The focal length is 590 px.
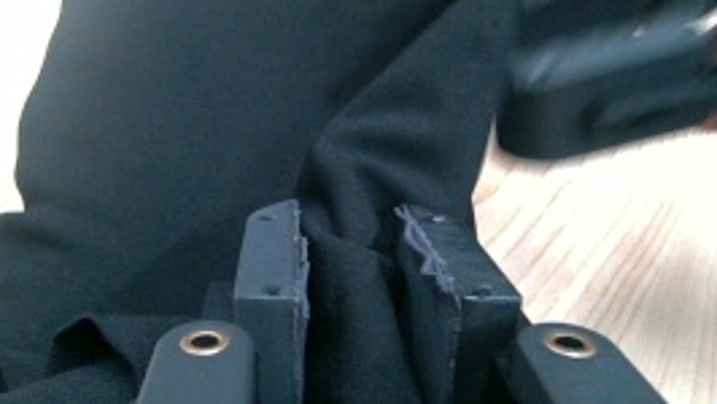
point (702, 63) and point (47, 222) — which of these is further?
point (47, 222)

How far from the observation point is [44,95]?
6.68 inches

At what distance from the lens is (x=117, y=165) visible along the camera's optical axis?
0.542ft

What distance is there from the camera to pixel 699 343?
8.97 inches

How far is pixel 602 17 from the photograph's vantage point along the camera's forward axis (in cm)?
14.6

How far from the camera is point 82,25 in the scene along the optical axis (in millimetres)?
173

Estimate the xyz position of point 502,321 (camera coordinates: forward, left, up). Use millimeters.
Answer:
(79, -19, -16)

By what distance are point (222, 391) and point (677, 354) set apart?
0.207m

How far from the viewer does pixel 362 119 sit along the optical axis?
15.0 cm

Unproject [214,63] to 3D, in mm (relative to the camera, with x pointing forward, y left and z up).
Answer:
(169, 42, 40)

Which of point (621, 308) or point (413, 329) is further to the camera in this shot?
point (621, 308)

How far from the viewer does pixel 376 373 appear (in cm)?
9.0

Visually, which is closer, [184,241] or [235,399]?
[235,399]

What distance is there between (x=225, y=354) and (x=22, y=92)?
16.1cm

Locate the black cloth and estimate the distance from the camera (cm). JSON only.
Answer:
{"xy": [235, 84], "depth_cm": 16.9}

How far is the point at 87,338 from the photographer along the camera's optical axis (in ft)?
0.358

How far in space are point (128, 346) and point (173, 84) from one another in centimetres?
9.3

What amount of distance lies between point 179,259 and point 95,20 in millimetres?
78
